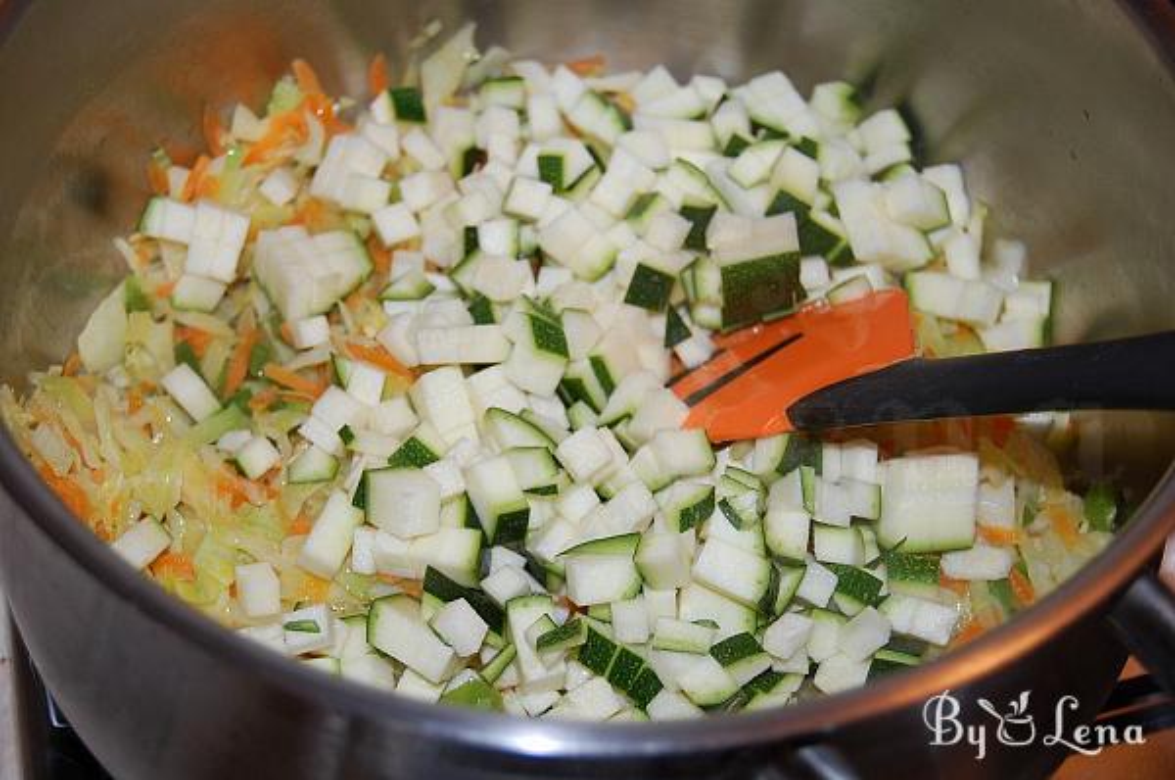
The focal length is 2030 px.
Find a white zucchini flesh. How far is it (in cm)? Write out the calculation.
Position in the image: (929, 502)
Opposite edges: (882, 543), (978, 459)
Apparent size = √((978 - 882)² + (543 - 459)²) = 128 px
Real size ≈ 3.1 cm
Depth = focal length × real size / apparent size = 2030 × 3.1 / 128 = 49.2 cm
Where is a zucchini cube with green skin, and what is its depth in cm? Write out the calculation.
Position in the image: (498, 500)
Opposite edges: (484, 459), (514, 541)
Apparent size = √((514 - 484)² + (541 - 459)²) = 87 px
Real size ≈ 2.1 cm
Depth = focal length × real size / apparent size = 2030 × 2.1 / 87 = 49.0 cm
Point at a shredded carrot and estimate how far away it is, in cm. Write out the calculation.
Position in the image: (239, 359)
Opposite edges: (226, 396), (253, 326)
Apparent size = √((253 - 226)² + (396 - 326)²) = 75 px
Real size ≈ 2.0 cm
Depth = focal length × real size / apparent size = 2030 × 2.0 / 75 = 54.1 cm
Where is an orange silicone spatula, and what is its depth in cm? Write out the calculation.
Position in the image: (792, 363)
Opposite edges: (690, 408), (909, 310)
Apparent size = √((909 - 690)² + (408 - 310)²) = 240 px
Real size ≈ 6.1 cm
Depth = focal length × real size / apparent size = 2030 × 6.1 / 240 = 51.6 cm
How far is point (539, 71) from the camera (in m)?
0.580
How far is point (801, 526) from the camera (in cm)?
48.7
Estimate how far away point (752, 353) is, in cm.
52.4
